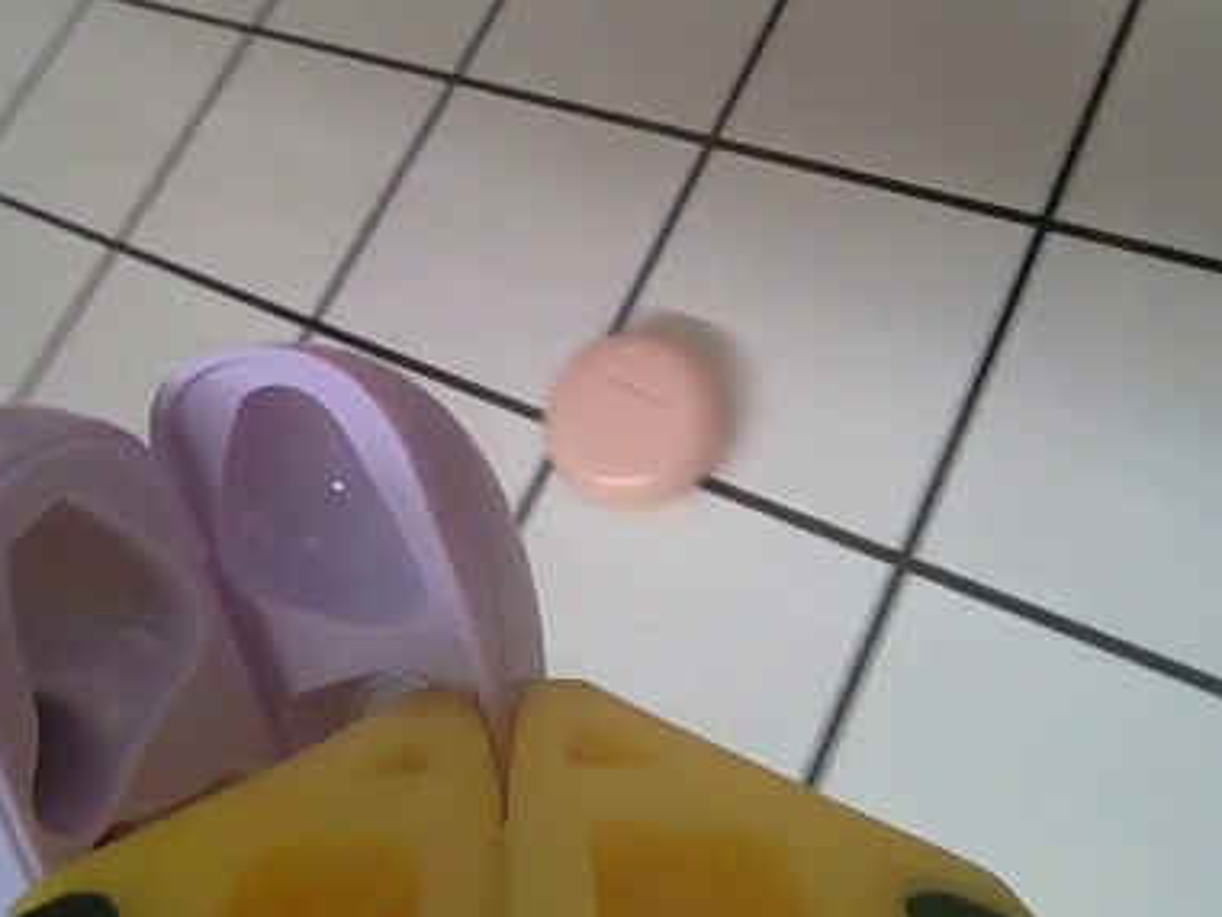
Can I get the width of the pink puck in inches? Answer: Just about 2 inches.
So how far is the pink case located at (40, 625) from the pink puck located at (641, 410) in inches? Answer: That's roughly 11 inches.
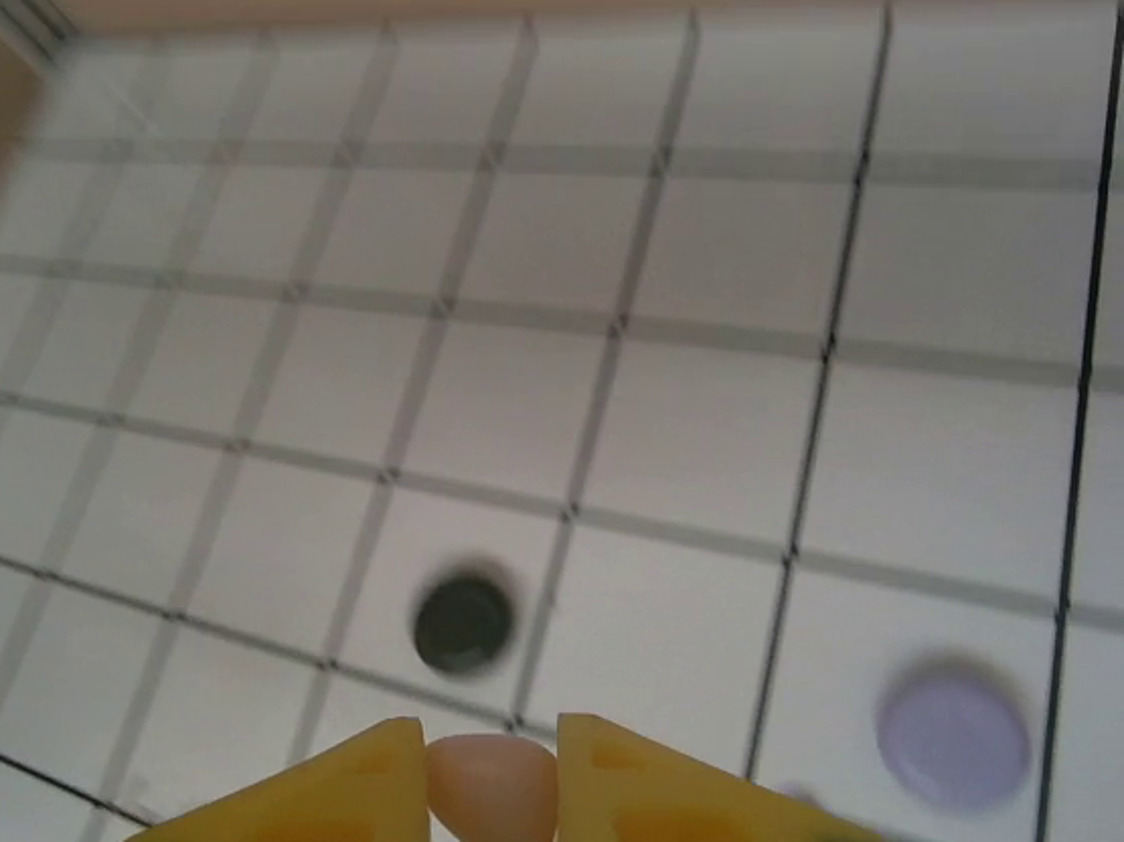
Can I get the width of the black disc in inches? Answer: Just about 2 inches.
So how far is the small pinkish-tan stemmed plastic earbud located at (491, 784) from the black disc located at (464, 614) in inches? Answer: That's roughly 11 inches.
